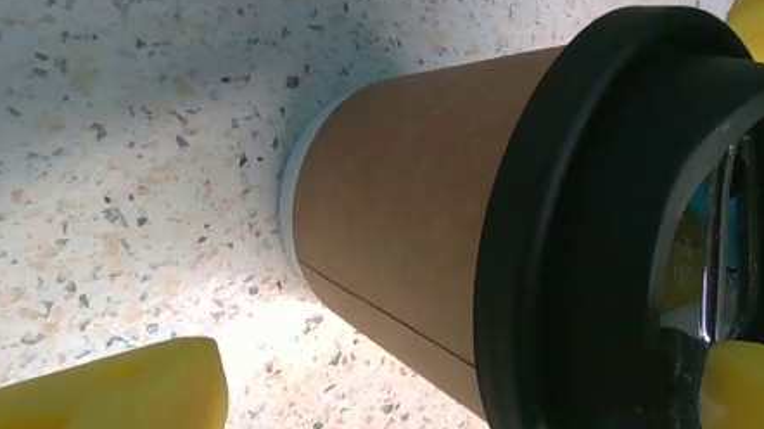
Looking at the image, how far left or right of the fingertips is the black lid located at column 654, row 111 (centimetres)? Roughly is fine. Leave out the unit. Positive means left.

-3

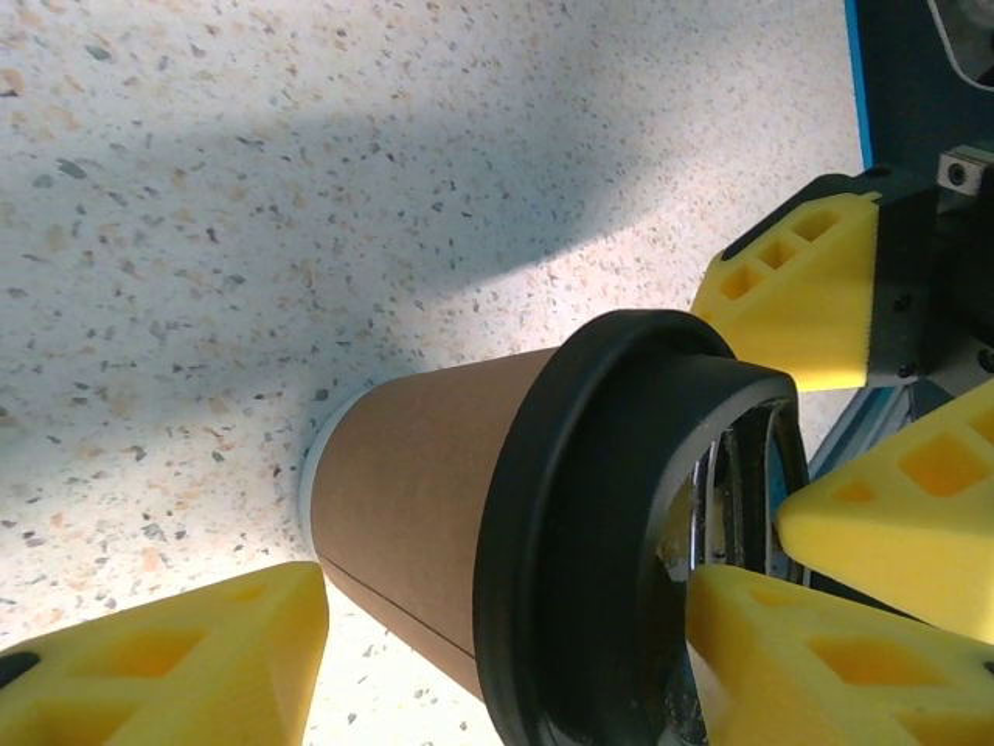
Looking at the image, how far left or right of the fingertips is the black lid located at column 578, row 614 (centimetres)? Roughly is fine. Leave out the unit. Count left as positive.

-1

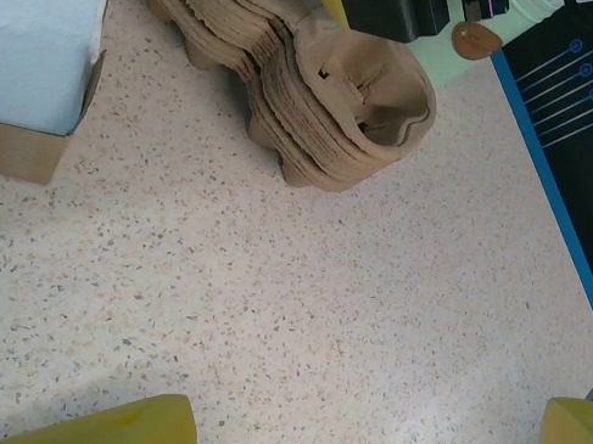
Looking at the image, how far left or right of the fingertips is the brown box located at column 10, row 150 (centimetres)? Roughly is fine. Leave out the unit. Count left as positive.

17

